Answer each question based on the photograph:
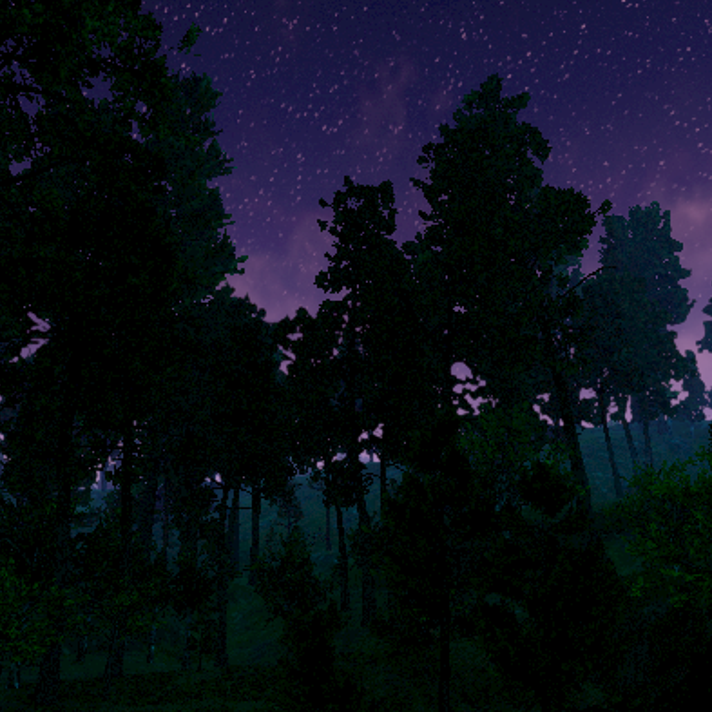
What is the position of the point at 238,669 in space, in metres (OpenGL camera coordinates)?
(-6.62, -17.98, -33.20)

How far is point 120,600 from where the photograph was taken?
26.0 metres

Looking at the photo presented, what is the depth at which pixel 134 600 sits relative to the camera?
27073 millimetres

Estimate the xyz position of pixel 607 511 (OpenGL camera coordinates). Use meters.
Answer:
(18.73, -11.56, -41.69)

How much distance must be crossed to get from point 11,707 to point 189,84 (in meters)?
77.8

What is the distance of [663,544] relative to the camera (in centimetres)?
1822

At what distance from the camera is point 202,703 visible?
24868mm

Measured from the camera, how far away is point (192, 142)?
35.4m

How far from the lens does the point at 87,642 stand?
141 ft

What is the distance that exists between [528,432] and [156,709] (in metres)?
34.5

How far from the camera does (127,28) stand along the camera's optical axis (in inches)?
1247

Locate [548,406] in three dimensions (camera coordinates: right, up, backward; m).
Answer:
(26.72, -7.08, -78.52)

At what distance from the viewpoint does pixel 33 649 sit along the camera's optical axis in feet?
62.7

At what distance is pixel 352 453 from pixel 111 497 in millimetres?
49520

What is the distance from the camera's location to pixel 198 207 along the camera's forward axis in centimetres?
7638
